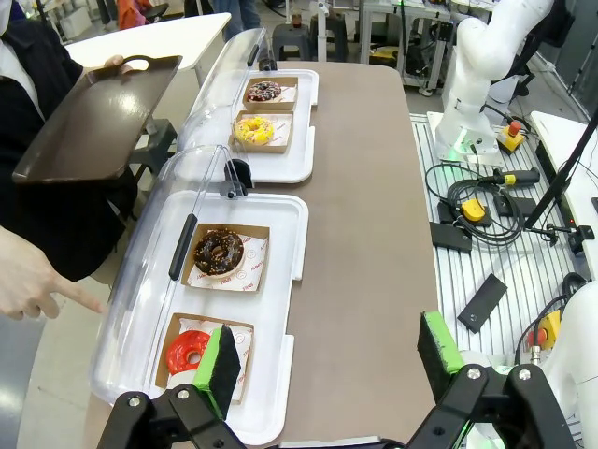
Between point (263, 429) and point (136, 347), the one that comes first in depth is point (263, 429).
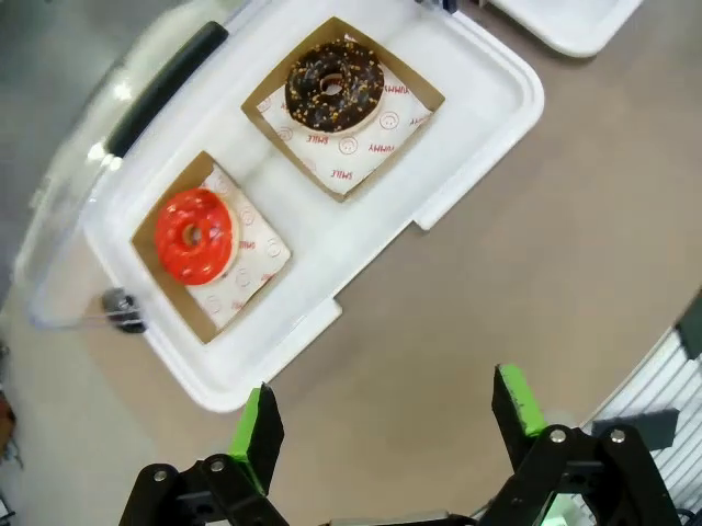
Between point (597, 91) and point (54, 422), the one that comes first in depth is point (597, 91).
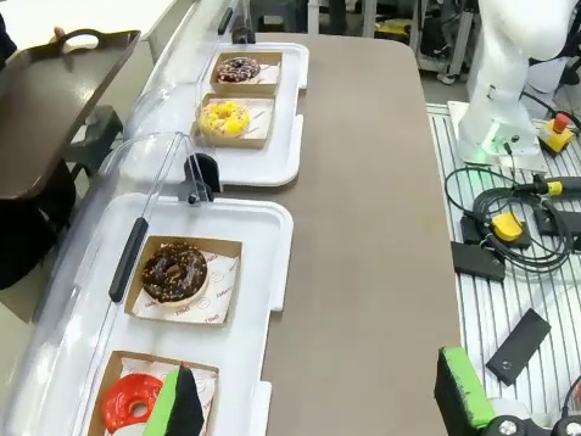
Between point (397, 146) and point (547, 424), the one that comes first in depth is point (547, 424).
